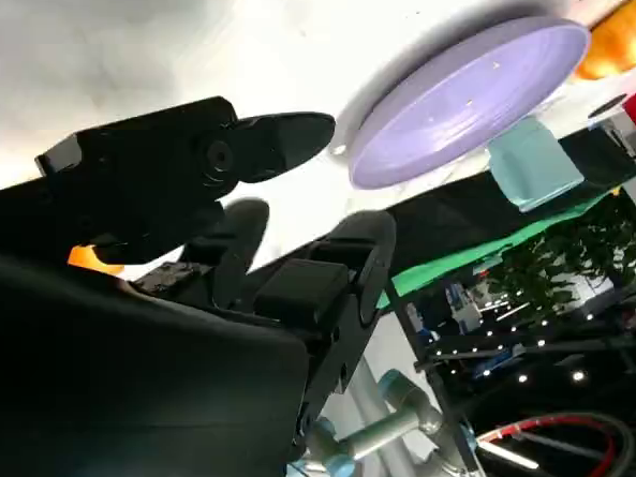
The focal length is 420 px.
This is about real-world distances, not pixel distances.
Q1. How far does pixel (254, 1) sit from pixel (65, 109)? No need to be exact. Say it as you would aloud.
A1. ninety-one millimetres

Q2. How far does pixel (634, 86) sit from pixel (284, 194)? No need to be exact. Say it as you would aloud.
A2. five hundred fifty-six millimetres

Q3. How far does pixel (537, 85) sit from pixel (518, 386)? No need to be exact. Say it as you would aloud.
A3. five thousand seven hundred twenty-eight millimetres

